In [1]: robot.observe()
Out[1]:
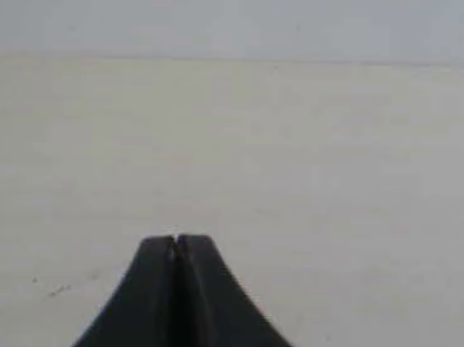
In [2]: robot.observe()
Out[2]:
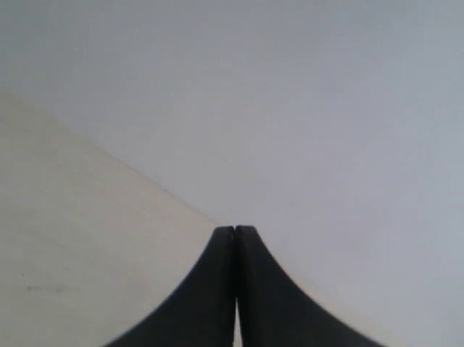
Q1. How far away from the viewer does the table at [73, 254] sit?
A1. 41.3 cm

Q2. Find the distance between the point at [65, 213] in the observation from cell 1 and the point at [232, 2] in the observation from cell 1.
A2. 31.0 cm

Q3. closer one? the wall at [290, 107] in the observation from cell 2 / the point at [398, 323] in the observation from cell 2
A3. the wall at [290, 107] in the observation from cell 2

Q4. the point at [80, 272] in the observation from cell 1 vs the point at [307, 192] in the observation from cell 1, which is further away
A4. the point at [307, 192] in the observation from cell 1

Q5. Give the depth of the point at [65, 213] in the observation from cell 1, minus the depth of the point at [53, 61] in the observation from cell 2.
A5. -14.7 cm

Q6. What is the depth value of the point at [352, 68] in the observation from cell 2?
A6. 58.2 cm

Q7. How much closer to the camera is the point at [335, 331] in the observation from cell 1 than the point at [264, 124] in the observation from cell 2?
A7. 24.9 cm

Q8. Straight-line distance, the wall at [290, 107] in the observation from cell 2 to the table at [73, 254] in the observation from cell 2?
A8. 39.4 cm

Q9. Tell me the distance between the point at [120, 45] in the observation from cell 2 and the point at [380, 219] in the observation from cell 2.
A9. 57.4 cm

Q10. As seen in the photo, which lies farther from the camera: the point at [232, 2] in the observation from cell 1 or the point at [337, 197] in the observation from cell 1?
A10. the point at [232, 2] in the observation from cell 1

